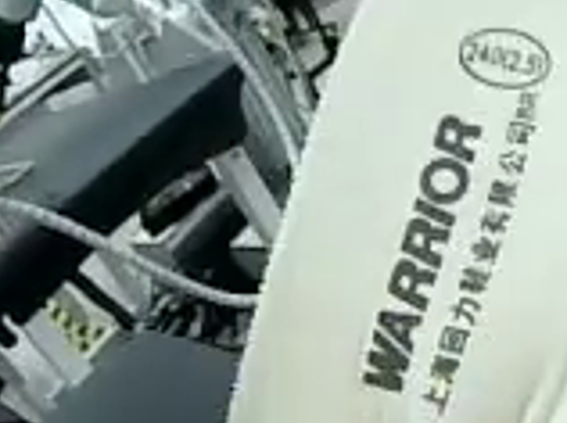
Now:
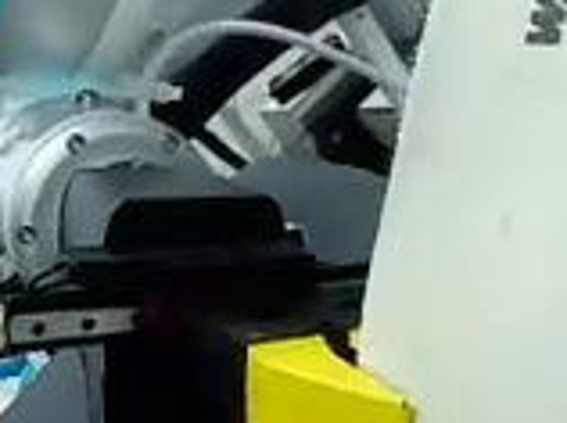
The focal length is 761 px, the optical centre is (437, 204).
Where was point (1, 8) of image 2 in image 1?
moved
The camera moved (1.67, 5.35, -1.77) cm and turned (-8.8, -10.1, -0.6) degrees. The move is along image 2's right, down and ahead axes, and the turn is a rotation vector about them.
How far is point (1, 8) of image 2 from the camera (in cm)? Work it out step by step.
Same point in image 1: it moved, so can't triangulate
Depth by eye ≈ 30.0 cm
